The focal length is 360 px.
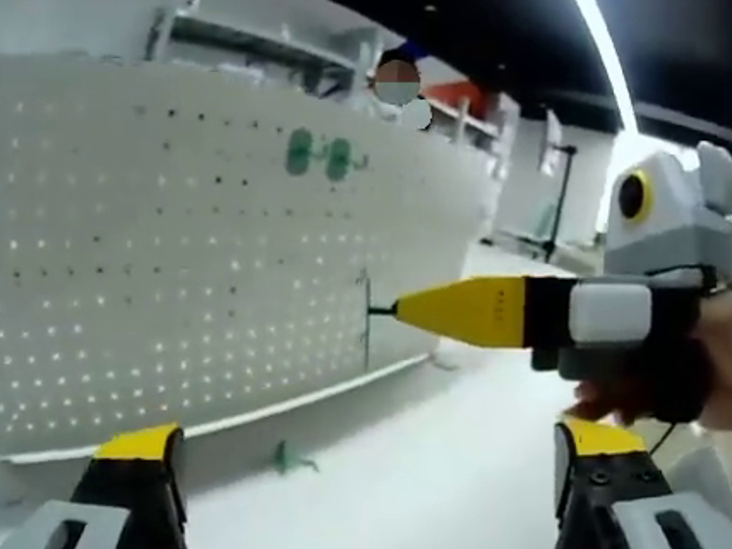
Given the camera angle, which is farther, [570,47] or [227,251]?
[570,47]

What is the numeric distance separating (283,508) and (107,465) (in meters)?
0.291

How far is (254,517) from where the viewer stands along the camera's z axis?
0.913 ft

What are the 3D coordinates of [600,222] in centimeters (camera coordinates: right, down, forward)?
(331.3, -70.3, 433.9)

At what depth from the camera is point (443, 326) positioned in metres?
0.129

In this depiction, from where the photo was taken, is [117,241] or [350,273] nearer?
[117,241]

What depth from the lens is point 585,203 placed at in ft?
14.661

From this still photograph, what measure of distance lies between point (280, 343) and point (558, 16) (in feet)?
12.199

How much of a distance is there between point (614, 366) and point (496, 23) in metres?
3.905

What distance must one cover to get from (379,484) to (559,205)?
220.4cm

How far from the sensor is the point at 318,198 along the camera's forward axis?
1.206 feet

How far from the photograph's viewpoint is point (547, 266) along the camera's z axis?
5.950 ft

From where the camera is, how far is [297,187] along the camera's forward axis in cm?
34.6

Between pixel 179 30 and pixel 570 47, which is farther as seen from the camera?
pixel 570 47

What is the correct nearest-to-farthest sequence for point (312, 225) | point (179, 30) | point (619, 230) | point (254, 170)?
point (619, 230) < point (254, 170) < point (312, 225) < point (179, 30)

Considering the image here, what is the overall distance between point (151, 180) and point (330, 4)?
3375 millimetres

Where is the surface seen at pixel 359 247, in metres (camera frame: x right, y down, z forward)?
(-0.008, -0.032, 0.435)

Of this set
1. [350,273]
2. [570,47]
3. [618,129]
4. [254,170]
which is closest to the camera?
[254,170]

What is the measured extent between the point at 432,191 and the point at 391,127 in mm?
127

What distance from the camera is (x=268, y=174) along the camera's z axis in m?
0.319

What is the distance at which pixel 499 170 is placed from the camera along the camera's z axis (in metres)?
4.578

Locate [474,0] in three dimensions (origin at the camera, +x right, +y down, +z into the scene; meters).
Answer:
(0.994, -2.486, 2.537)

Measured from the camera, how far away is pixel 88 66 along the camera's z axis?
0.568 feet
